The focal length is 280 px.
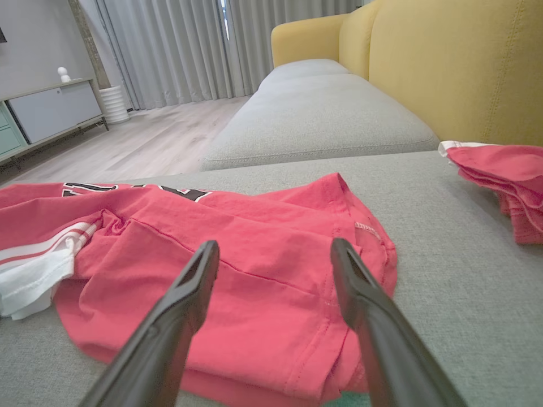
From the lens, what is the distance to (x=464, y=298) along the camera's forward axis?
18.1cm

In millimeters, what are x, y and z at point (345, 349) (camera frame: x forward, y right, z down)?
(152, 42, 83)

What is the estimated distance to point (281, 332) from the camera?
0.165 m

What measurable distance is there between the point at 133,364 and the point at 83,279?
0.212 meters

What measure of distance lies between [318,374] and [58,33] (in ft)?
12.226

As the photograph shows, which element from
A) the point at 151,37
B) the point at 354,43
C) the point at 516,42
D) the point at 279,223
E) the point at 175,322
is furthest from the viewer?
the point at 151,37

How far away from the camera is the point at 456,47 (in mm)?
576

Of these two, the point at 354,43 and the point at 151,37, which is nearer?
the point at 354,43

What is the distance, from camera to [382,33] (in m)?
1.176

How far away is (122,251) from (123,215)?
59mm

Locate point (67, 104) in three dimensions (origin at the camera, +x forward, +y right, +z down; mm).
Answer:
(2377, -1728, -839)

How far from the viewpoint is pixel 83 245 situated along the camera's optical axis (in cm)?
23.8

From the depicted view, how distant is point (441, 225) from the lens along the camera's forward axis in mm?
247

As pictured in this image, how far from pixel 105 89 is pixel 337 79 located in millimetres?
2746

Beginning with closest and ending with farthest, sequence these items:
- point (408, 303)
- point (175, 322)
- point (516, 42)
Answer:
point (175, 322), point (408, 303), point (516, 42)

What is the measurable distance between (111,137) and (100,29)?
69.05 inches

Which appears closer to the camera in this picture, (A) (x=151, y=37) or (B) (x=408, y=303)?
(B) (x=408, y=303)

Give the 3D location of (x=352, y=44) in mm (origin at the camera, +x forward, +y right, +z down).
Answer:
(1765, 491, -965)

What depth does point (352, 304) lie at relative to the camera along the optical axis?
0.265ft

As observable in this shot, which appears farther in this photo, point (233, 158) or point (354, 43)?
point (354, 43)

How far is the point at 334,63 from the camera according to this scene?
201.8cm

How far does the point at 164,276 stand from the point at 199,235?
4.2cm

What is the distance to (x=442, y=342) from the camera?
0.159 metres
